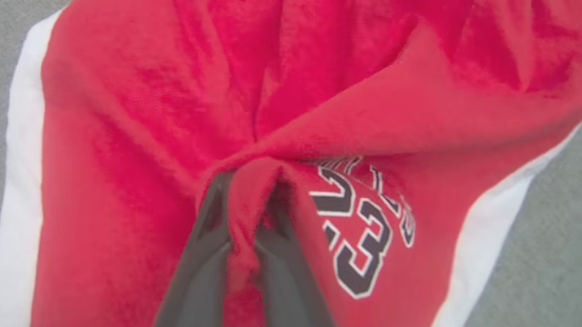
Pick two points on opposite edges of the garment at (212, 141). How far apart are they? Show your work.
Real size ≈ 25.7 cm
Endpoints: (8, 141), (565, 141)
Size in pixels = 565 − 8 = 557 px
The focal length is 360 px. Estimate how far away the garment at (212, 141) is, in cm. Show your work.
Distance = focal length × real size ÷ size in pixels = 360 × 25.7 ÷ 557 = 16.6 cm
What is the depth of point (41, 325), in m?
0.137
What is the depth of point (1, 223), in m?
0.151
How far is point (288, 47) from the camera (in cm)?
16.7
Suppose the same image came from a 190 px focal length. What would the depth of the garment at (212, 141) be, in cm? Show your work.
Distance = focal length × real size ÷ size in pixels = 190 × 25.7 ÷ 557 = 8.8 cm
